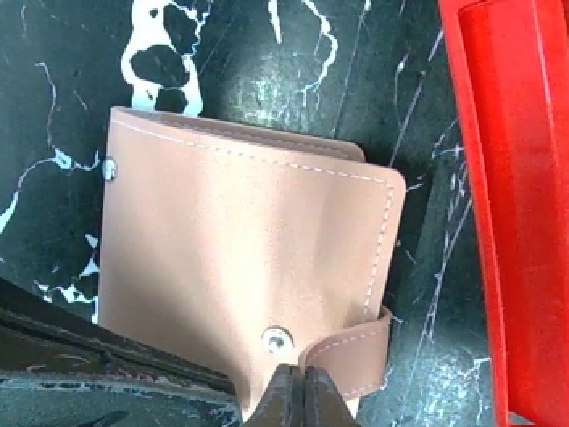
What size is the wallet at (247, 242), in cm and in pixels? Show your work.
Real span ≈ 7.0 cm
Opposite edges: (233, 381), (260, 127)
Span in the image = √((260 − 233)² + (381 − 127)²) = 255 px
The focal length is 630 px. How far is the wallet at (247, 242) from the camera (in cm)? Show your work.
Distance from the camera = focal length × real span / span in the image = 630 × 7.0 / 255 = 17.3 cm
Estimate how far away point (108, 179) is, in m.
0.175
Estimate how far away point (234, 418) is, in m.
0.176
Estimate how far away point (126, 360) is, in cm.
15.6
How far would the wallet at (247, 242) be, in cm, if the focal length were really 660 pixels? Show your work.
Distance from the camera = focal length × real span / span in the image = 660 × 7.0 / 255 = 18.1 cm
